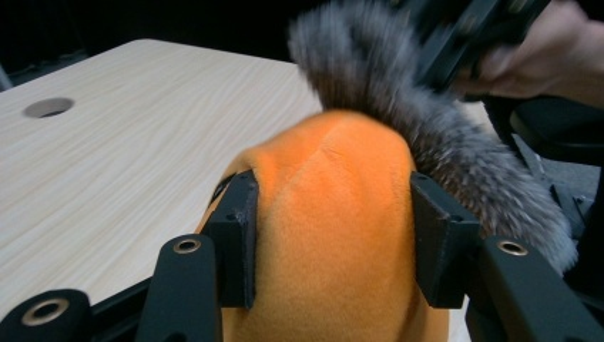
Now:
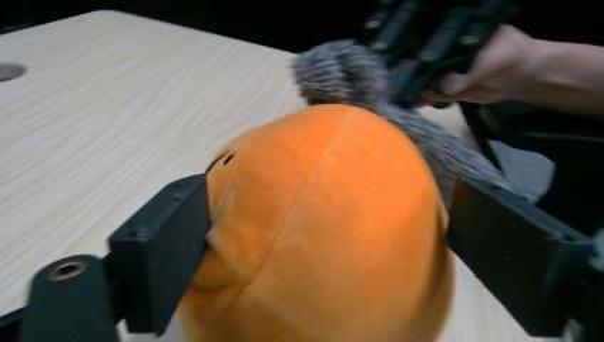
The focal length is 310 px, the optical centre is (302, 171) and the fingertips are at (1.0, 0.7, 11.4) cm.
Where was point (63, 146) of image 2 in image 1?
[102, 173]
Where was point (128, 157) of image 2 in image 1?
[158, 182]
